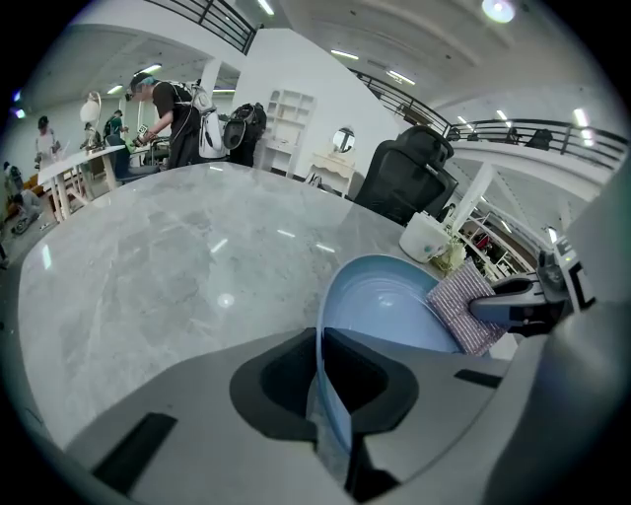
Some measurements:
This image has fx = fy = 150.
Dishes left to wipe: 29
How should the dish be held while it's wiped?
Firmly by the rim

Along the viewing direction, how far away is the spot at (300, 117)? I need it in centimetres. Answer in a sentence.
The photo places the spot at (300, 117) at a depth of 245.7 centimeters.

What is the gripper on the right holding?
It is holding a checked or striped cloth-like pad.

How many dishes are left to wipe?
There are 29 dishes left to wipe.

Tell me how far into the scene the plate at (389, 317) sits, measured from the camera. I need it in centimetres. Answer in a sentence.
Looking through the camera, the plate at (389, 317) is about 15.6 centimeters away.

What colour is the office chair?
The office chair is black.

